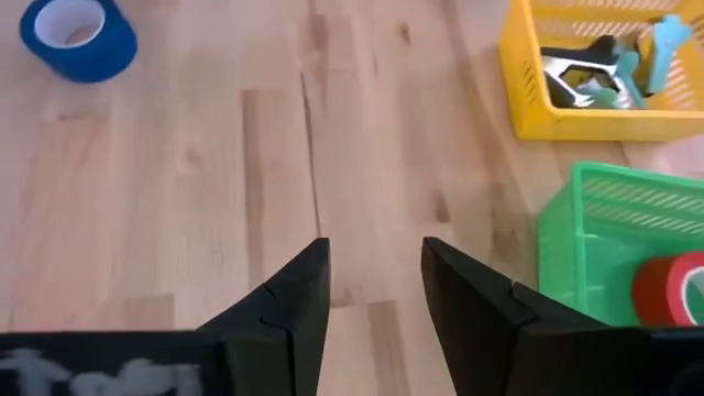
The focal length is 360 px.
Would you say my fingertips are to the right of the blue tape roll seen at column 89, row 61?
Yes.
Assuming the gripper stays put, which way should the red tape roll seen at column 666, row 274 be moved to align with it? Answer left or right.
Left.
If the robot picked up the yellow bin seen at column 563, row 23, would it need to carry it left or right to reach the blue tape roll seen at column 89, row 61?
Left.
To get to the green bin seen at column 622, row 218, must the blue tape roll seen at column 89, row 61 move right or left in the picture?
Right.
